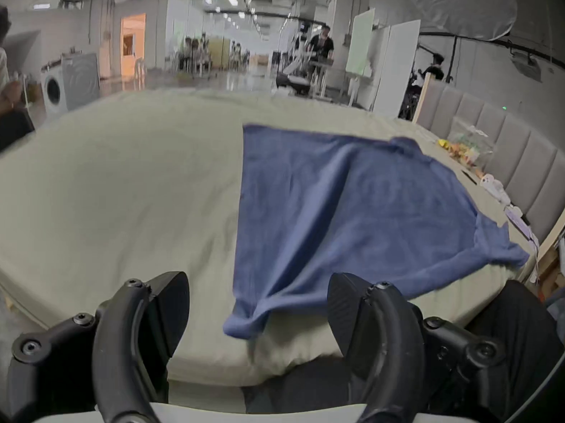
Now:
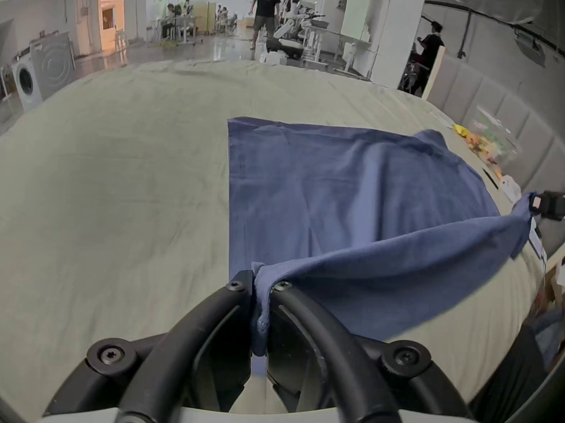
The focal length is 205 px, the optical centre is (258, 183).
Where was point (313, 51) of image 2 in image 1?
[319, 87]
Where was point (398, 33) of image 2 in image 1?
[396, 66]
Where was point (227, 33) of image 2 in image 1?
[239, 69]
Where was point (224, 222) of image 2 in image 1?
[241, 167]
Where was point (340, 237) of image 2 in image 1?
[313, 179]
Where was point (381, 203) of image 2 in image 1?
[346, 169]
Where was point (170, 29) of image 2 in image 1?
[187, 62]
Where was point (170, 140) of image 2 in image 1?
[205, 132]
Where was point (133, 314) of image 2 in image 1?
[181, 201]
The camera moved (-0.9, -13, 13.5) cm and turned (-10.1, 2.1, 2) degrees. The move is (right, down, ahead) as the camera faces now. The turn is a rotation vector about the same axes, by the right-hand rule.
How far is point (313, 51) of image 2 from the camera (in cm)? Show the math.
Same point in image 1: (319, 87)
Lens distortion: too large to triangulate
Depth by eye: about 354.9 cm
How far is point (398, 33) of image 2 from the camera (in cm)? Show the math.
Same point in image 1: (396, 66)
Lens distortion: too large to triangulate
Depth by eye: about 193.4 cm
